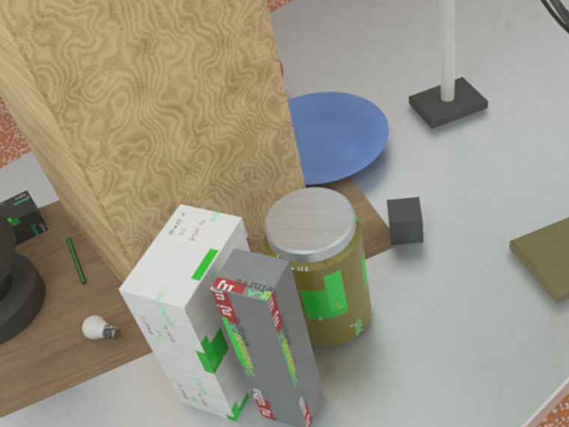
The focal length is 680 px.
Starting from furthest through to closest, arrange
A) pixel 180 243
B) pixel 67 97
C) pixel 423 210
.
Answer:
pixel 423 210 > pixel 180 243 > pixel 67 97

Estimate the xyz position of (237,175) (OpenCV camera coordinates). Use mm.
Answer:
(-45, -36, 648)

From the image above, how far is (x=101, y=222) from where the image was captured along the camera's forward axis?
0.621 metres

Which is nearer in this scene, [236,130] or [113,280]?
[236,130]

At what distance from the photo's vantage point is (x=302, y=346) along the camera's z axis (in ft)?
1.814

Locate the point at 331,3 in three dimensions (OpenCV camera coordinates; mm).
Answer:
(79, -349, 1128)

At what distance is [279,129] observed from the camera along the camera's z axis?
65.3 centimetres

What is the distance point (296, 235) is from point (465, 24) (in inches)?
23.27

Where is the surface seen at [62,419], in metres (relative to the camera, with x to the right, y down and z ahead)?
(-0.214, 0.199, 0.658)

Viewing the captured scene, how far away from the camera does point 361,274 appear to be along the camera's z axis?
61.8cm

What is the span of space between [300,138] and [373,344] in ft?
1.079

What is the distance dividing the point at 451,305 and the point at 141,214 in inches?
12.32

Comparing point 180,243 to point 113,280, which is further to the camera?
point 113,280

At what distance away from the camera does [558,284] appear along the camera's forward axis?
25.57 inches

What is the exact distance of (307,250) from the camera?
0.566 meters

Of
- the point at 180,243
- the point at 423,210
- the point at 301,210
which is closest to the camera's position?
the point at 180,243

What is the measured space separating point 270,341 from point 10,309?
1.151 ft

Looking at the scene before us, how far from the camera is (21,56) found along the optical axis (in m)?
0.472

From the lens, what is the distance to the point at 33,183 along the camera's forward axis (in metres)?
0.927

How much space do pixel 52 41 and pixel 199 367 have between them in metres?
0.280

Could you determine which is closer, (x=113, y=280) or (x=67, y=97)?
(x=67, y=97)

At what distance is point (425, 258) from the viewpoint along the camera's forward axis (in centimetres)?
71.9

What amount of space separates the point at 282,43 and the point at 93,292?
20.07 inches
